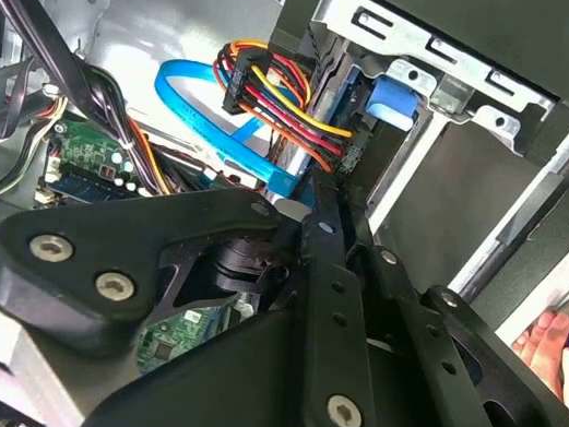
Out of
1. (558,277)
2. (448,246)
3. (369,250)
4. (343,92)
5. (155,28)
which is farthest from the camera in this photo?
(558,277)

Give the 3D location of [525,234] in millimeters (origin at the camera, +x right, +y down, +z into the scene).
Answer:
(88, 8, 154)

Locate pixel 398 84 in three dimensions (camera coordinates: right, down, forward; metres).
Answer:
(0.039, -0.044, 0.148)

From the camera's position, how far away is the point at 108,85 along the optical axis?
0.240 metres

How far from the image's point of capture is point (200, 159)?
0.268m

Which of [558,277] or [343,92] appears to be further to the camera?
[558,277]

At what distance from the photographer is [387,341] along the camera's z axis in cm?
9.9

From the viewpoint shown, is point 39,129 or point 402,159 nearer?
point 402,159

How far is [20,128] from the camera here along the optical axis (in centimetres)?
31.9

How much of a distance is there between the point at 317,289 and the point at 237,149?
0.265ft

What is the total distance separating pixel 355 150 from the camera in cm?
14.9

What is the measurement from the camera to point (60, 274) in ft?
0.217

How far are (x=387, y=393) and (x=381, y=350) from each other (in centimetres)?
1.3

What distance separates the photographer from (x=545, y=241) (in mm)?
153

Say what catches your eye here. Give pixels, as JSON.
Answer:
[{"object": "flat light-blue cable", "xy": [202, 125]}]

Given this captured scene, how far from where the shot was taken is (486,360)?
0.101 m

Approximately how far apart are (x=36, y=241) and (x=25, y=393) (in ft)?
0.079

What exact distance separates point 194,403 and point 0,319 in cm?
3.3
